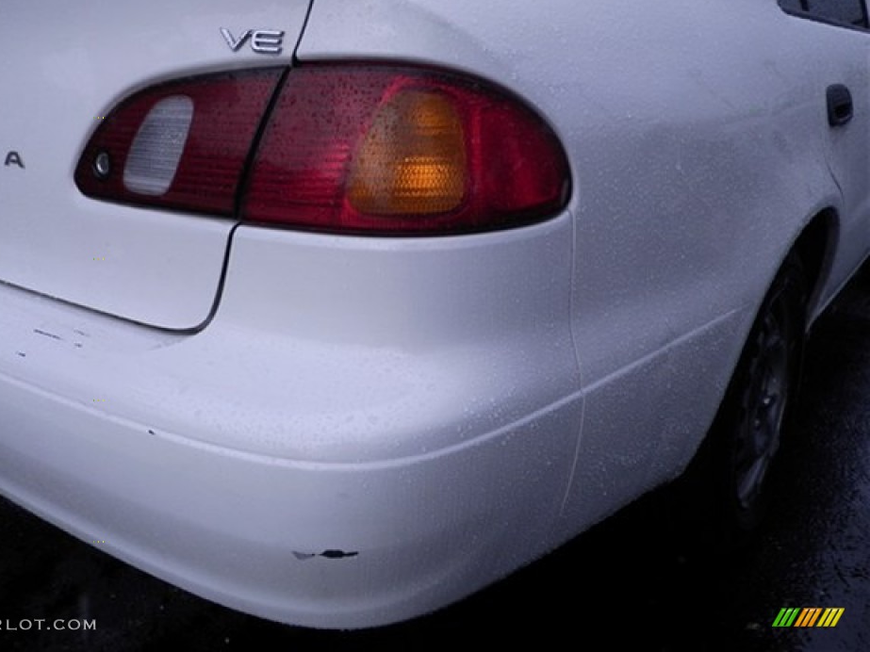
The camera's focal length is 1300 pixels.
Taking depth into account, the clear reverse light lens at pixel [158, 146] and the red taillight at pixel [335, 154] are 0.7 feet apart.
The distance between the camera and the wheel hubcap comes out to 6.9 feet.
Looking through the camera, the amber turn signal lens at pixel [411, 158] is about 4.6 feet away.
In camera coordinates, the red taillight at pixel [335, 154] has a depth of 4.6 feet.
The estimated depth of the clear reverse light lens at pixel [158, 146] from the camera is 4.8 feet.
The distance separating the wheel hubcap at pixel [762, 409] and the amber turn signal lens at pixel [411, 158] is roughly 3.2 feet.
In this image, the depth of the point at [612, 321] is roughly 5.0 feet.
